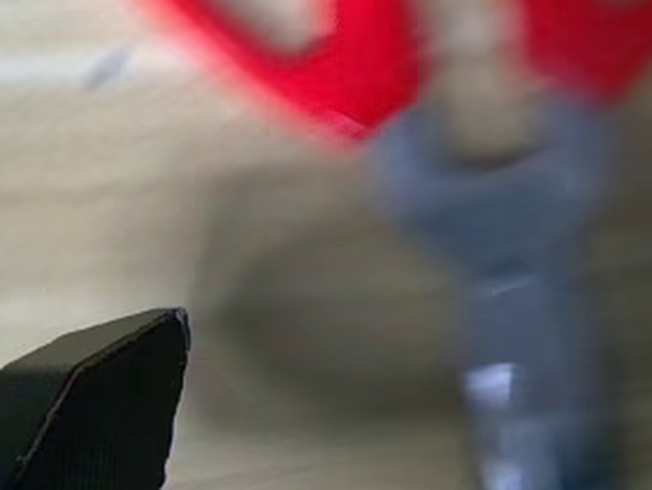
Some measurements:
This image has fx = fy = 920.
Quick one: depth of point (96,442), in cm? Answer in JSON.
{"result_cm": 8}
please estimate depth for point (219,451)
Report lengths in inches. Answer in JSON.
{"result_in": 4}
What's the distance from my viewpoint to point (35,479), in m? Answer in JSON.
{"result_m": 0.07}
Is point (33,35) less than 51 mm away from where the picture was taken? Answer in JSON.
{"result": false}
